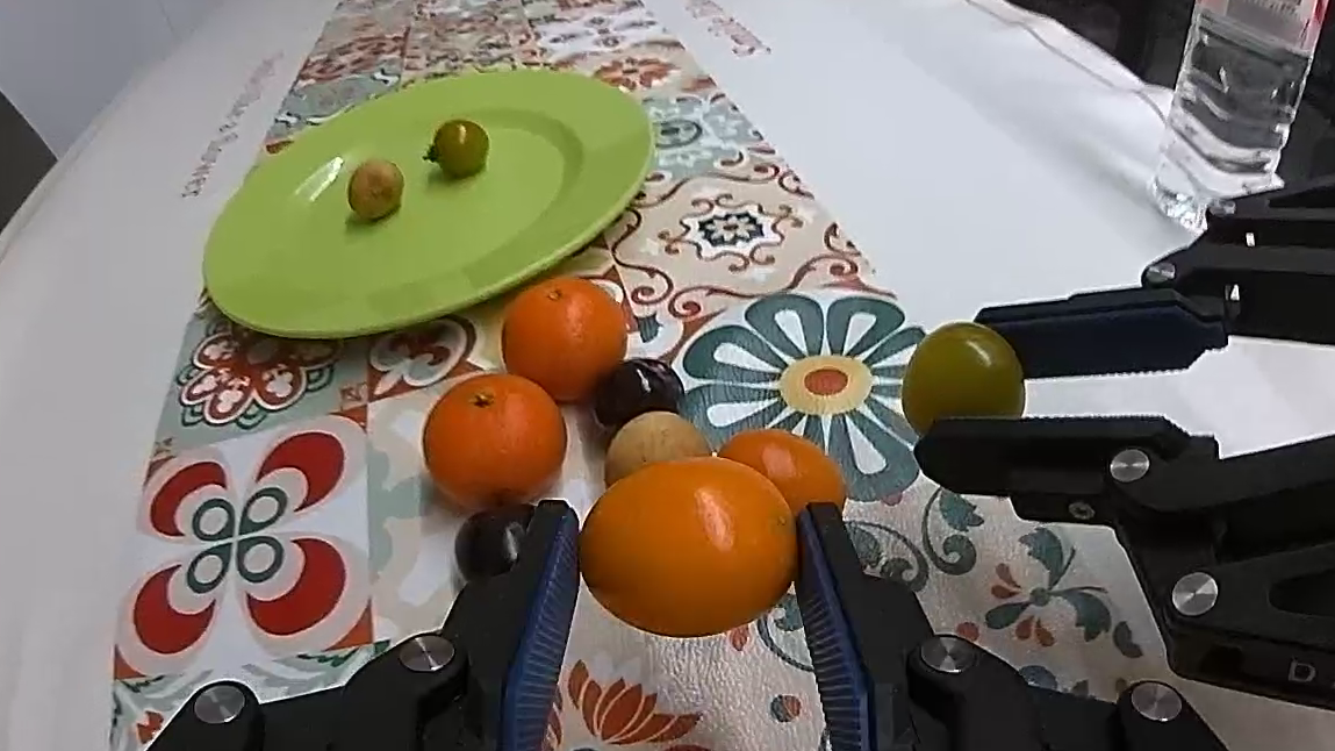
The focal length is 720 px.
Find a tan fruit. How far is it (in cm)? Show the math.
Location: (651, 438)
Endpoints: (606, 455), (697, 427)
Span in pixels = √((697 − 606)² + (455 − 427)²) = 95 px
Real span ≈ 2.4 cm
Distance = focal length × real span ÷ span in pixels = 720 × 2.4 ÷ 95 = 18.2 cm
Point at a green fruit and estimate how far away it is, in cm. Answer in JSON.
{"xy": [961, 370], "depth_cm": 14.1}
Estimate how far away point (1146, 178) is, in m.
0.31
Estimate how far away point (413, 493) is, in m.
0.20
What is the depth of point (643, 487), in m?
0.12
